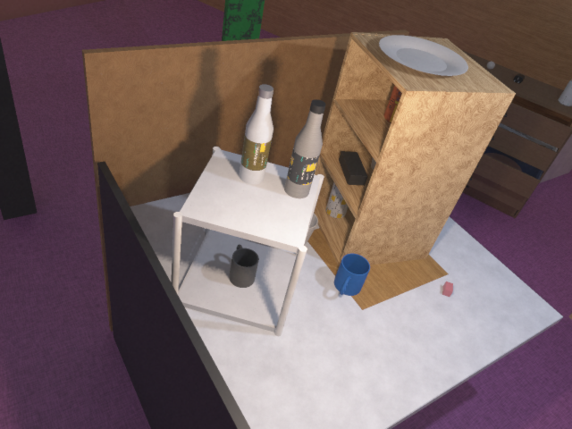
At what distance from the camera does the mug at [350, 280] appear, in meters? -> Estimated at 1.28 m.
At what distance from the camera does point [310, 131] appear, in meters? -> Estimated at 1.01 m.
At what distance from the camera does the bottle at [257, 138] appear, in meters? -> Estimated at 1.04 m.
